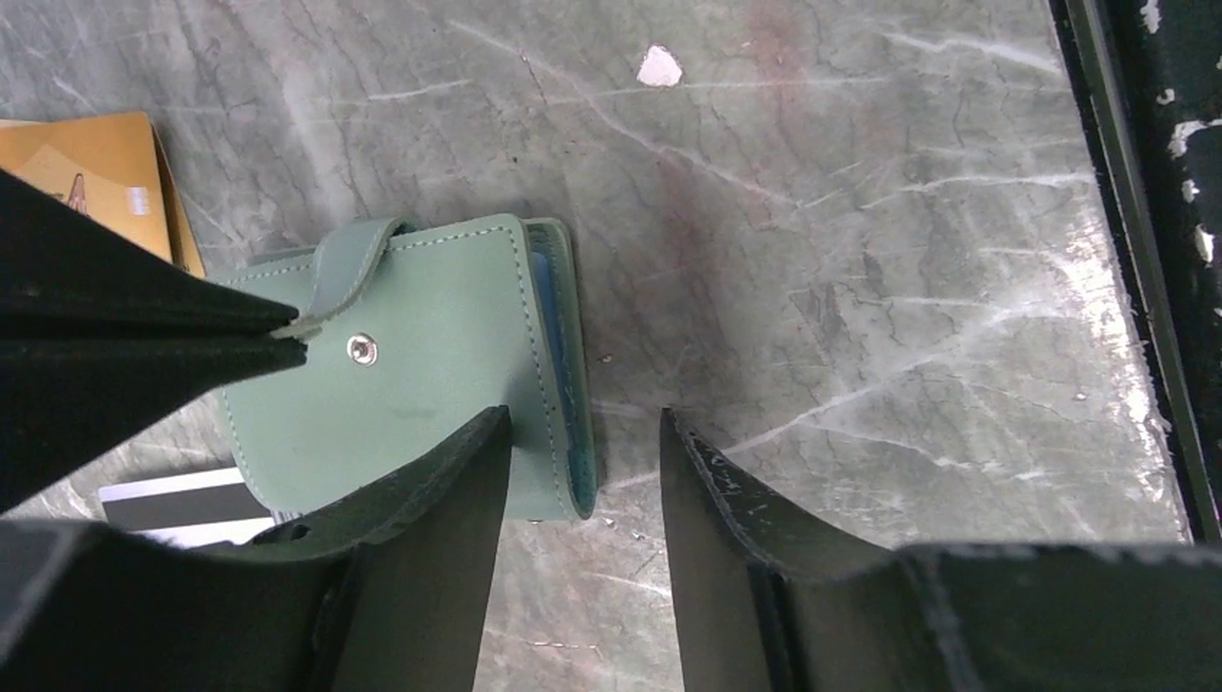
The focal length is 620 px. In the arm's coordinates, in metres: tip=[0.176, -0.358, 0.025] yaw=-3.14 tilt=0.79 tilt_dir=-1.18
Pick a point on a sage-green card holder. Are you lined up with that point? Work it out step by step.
Sage-green card holder: pixel (438, 325)
Where the gripper would land if lowered vertically: (600, 412)
Error right in the image ≈ -0.035 m
Error up in the image ≈ 0.023 m
Image right, in the arm's axes = (cos(yaw), sin(yaw)) = (cos(-3.14), sin(-3.14)) = (-1.000, -0.002)
Image up, in the arm's axes = (-sin(yaw), cos(yaw)) = (0.002, -1.000)
Move = error right × image right + error up × image up = -0.035 × (-1.000, -0.002) + 0.023 × (0.002, -1.000) = (0.035, -0.023) m
Goal = tip + move = (0.176, -0.358) + (0.035, -0.023) = (0.211, -0.381) m
Distance to move = √(0.035² + (-0.023)²) = 0.042 m
Lined up (within 0.02 m)? 0.042 ≥ 0.02, so no
